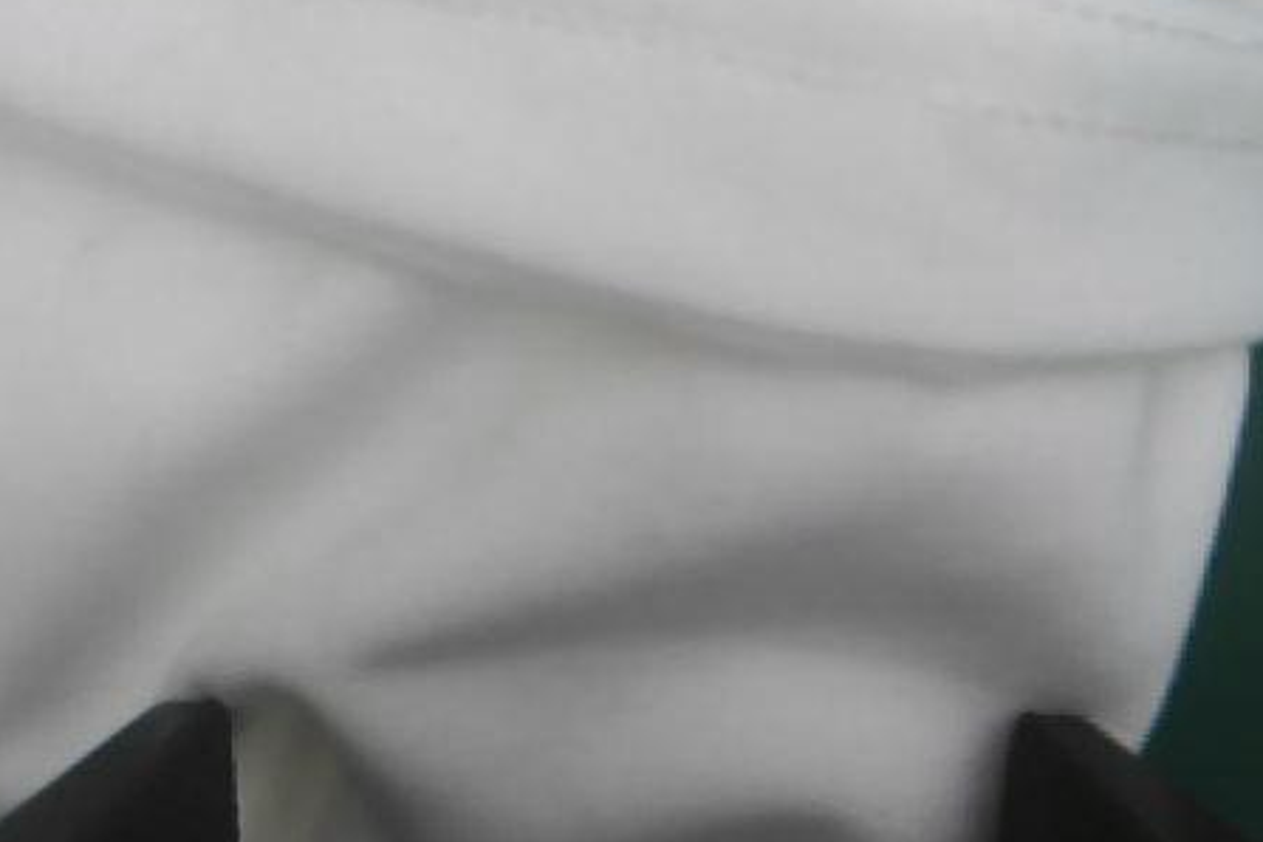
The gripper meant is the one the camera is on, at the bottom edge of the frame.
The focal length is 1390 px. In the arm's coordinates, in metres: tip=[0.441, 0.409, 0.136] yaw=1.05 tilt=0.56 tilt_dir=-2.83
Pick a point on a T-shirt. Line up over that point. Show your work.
T-shirt: at (555, 394)
Where the gripper would land: (620, 807)
Gap right in the picture ≈ -0.004 m
Gap up in the picture ≈ 0.036 m
Picture right, in the arm's axes = (cos(yaw), sin(yaw)) = (cos(1.05), sin(1.05)) = (0.498, 0.867)
Picture up, in the arm's axes = (-sin(yaw), cos(yaw)) = (-0.867, 0.498)
Move = gap right * picture right + gap up * picture up = -0.004 * (0.498, 0.867) + 0.036 * (-0.867, 0.498) = (-0.033, 0.014) m
Goal = tip + move = (0.441, 0.409) + (-0.033, 0.014) = (0.408, 0.423) m
Length of the move = sqrt((-0.033)^2 + 0.014^2) = 0.036 m
Already lined up (within 0.02 m)? 0.036 >= 0.02, so no
